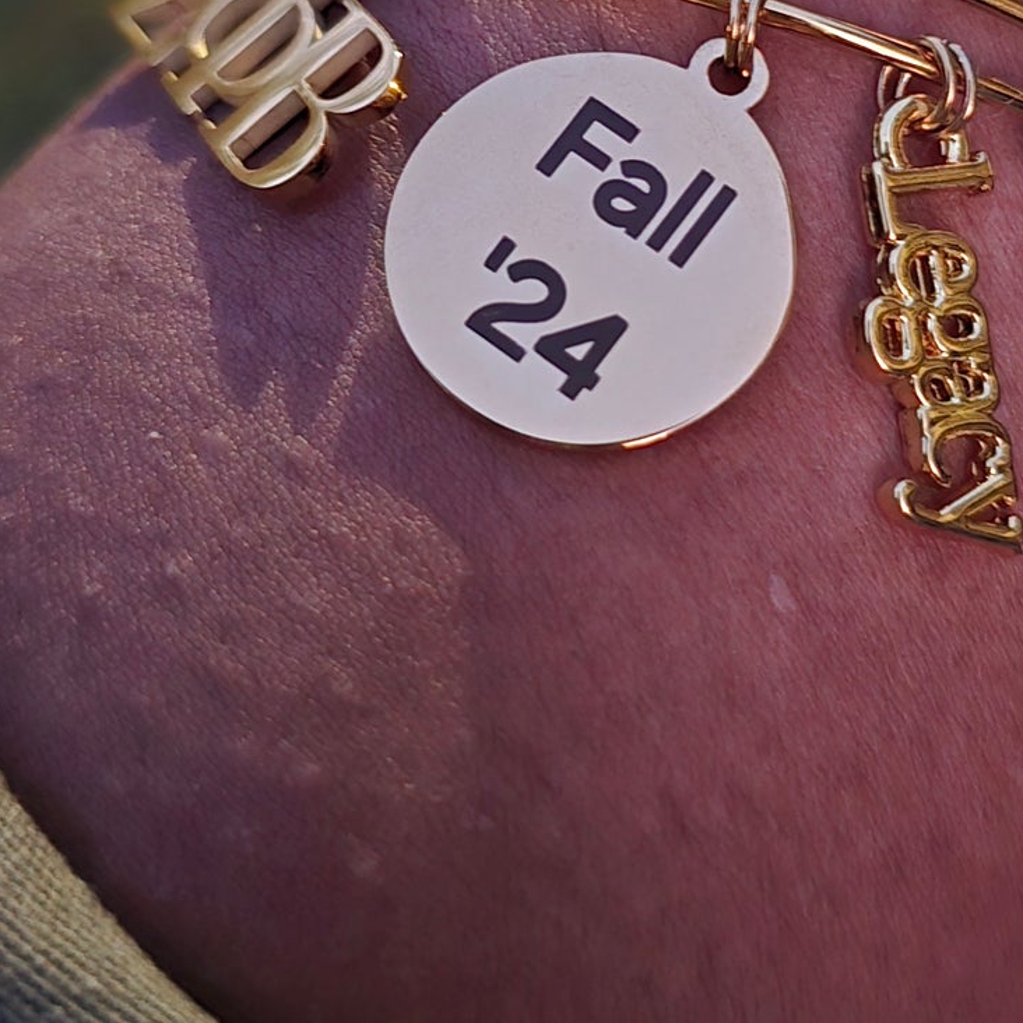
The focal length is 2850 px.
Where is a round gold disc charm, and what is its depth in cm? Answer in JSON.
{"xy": [593, 246], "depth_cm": 14.2}
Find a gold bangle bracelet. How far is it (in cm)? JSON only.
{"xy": [637, 164], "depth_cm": 14.1}
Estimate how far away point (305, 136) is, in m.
0.14
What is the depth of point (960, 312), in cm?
14.0
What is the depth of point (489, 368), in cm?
13.7
